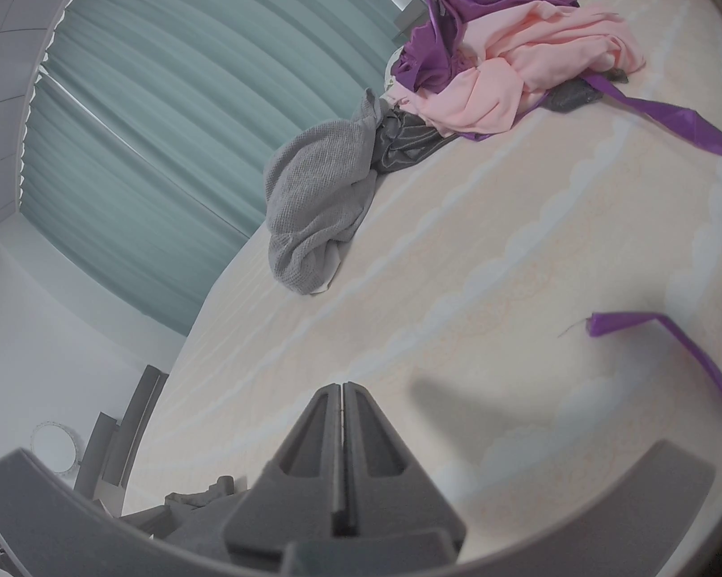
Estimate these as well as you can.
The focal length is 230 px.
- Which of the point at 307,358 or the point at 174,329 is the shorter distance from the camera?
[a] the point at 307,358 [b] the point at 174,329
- [a] the point at 307,358
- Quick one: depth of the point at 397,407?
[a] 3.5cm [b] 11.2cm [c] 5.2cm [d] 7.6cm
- [b] 11.2cm
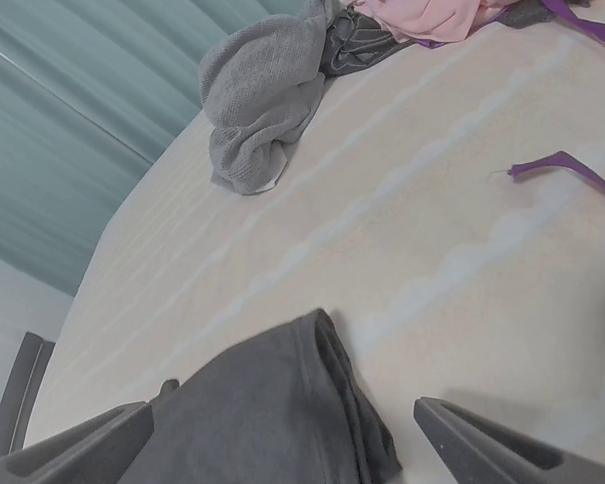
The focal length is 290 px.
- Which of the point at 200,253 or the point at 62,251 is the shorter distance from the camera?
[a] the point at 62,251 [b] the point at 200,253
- [b] the point at 200,253
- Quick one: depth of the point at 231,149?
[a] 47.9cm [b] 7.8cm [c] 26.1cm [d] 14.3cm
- [c] 26.1cm
